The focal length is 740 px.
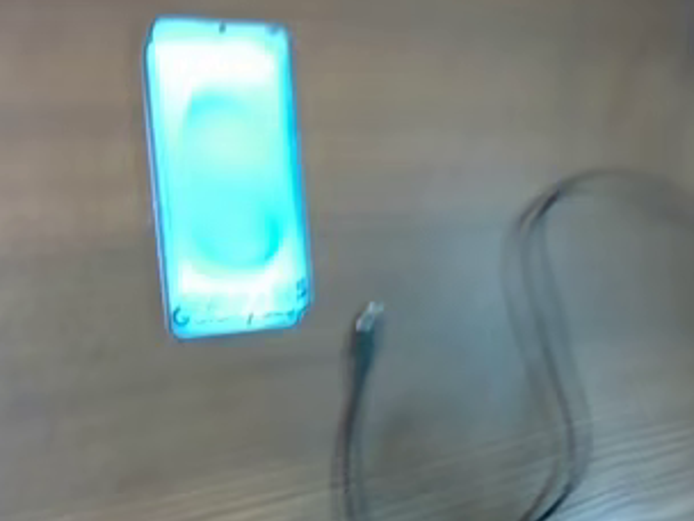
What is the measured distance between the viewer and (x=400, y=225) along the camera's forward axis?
0.424 metres

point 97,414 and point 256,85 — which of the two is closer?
point 97,414

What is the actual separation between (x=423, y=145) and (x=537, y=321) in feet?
0.437

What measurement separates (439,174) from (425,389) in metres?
0.125

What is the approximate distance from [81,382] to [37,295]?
0.044 m

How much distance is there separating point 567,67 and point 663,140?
9.7cm

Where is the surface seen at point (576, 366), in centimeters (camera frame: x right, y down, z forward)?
(15.2, 7.0, 47.5)

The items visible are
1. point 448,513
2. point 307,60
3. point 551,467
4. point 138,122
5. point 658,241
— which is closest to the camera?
point 138,122

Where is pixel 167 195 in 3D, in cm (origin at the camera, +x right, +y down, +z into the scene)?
(-8.5, -3.0, 36.9)

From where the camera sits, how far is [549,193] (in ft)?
1.541

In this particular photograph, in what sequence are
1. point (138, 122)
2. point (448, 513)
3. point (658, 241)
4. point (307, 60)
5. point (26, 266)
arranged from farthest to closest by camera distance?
point (658, 241) > point (448, 513) > point (307, 60) > point (138, 122) > point (26, 266)

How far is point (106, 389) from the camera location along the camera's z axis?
13.93 inches

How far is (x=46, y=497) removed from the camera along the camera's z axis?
34.1 centimetres

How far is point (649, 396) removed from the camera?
1.652ft

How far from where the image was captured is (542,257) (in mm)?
466

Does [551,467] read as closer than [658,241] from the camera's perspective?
Yes

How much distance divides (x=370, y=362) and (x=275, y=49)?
0.565 ft

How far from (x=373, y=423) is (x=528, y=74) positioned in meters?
0.236

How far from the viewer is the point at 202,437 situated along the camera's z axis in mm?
372

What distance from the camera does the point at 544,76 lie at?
47.1 centimetres

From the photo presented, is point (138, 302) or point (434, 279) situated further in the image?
point (434, 279)

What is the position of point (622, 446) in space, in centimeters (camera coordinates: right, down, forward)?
(19.2, 12.9, 49.2)

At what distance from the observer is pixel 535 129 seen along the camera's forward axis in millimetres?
467
